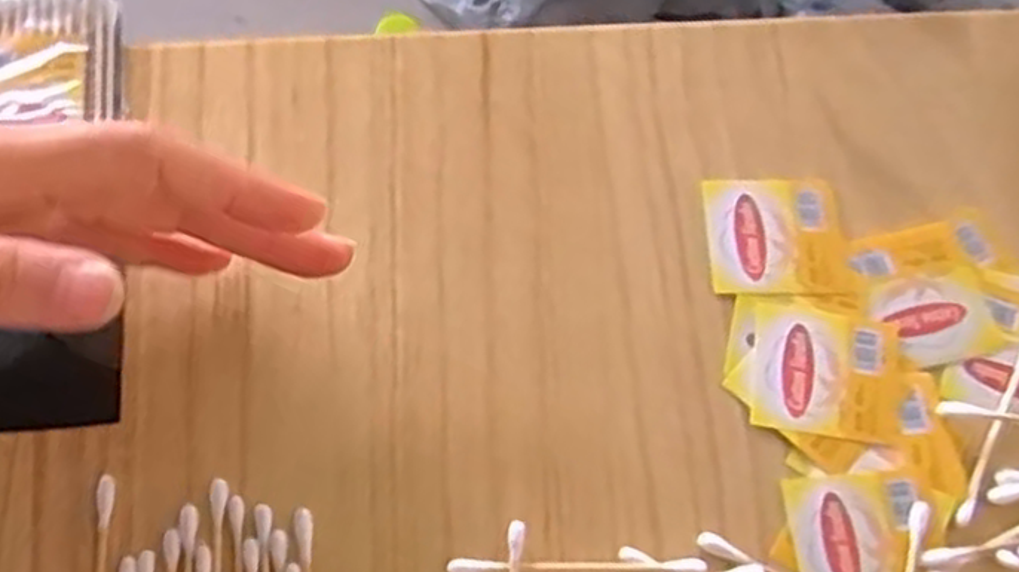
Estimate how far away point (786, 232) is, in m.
0.303
